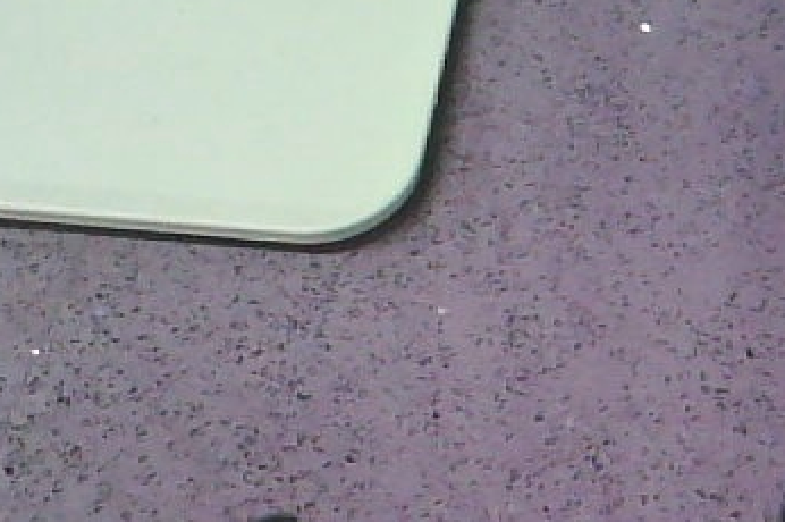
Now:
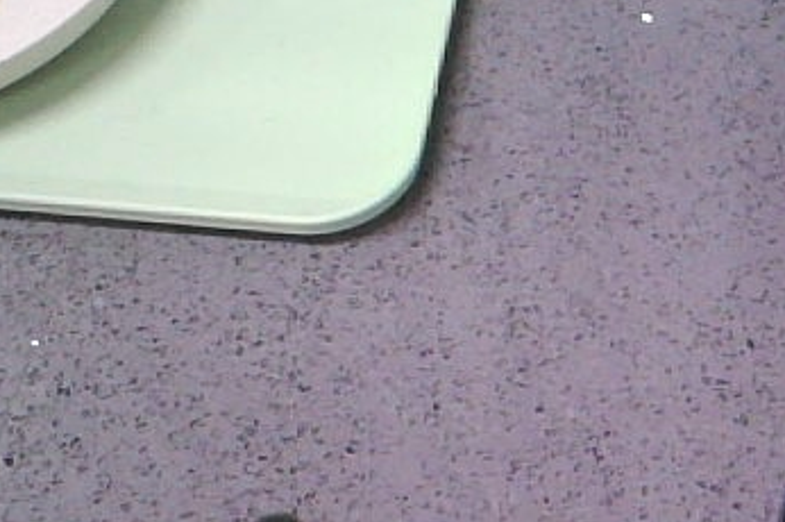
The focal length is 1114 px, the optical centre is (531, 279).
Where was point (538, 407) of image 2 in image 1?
[538, 416]
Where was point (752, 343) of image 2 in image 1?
[750, 352]
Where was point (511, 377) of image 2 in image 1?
[511, 386]
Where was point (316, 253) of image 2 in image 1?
[316, 262]
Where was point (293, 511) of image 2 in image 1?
[293, 517]
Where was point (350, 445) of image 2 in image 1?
[350, 454]
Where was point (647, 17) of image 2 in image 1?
[646, 26]
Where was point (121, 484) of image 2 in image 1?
[121, 493]
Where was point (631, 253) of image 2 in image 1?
[631, 262]
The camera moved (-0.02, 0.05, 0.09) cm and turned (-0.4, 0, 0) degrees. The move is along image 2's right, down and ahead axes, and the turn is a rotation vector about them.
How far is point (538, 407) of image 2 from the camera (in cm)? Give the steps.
Match in image 1: (538, 416)
Lens distortion: small
With the camera's turn undone = (538, 416) rotated by (0.4, 0, 0) degrees = (538, 408)
Parallax in y = 408 − 407 = 1 px, too small to triangulate
Depth ≈ 32.4 cm
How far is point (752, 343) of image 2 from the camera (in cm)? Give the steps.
Match in image 1: (750, 352)
Lens distortion: small
With the camera's turn undone = (750, 352) rotated by (0.4, 0, 0) degrees = (750, 344)
Parallax in x = 750 − 752 = -2 px, too small to triangulate
Depth ≈ 33.5 cm
